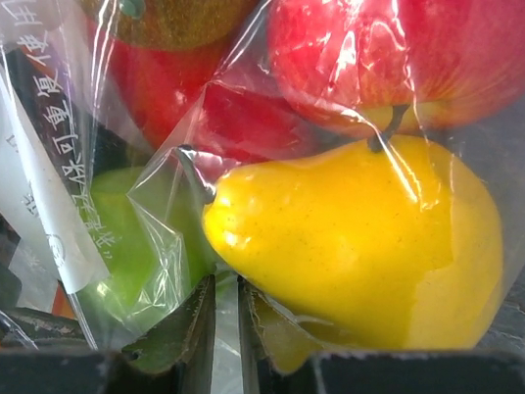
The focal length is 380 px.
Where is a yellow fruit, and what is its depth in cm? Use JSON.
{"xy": [379, 245], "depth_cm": 10.9}
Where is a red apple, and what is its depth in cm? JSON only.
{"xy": [457, 59], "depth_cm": 10.6}
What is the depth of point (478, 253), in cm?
11.3
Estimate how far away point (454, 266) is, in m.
0.111
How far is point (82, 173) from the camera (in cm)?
12.3
